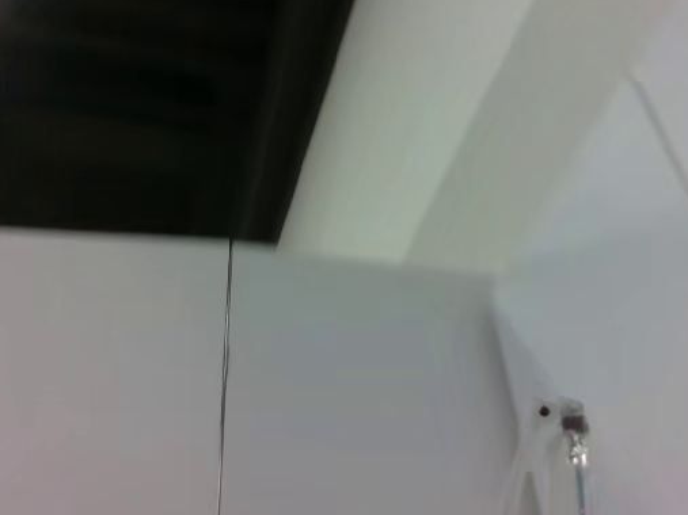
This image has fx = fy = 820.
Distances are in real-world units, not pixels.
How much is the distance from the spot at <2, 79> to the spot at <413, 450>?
267cm
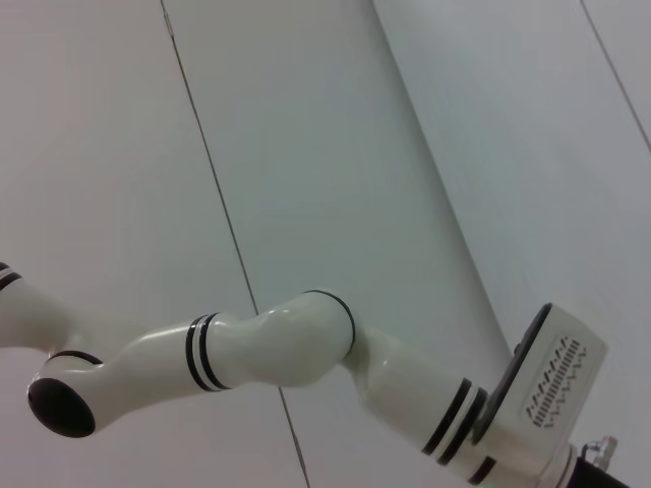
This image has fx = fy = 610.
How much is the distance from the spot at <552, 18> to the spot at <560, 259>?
30cm
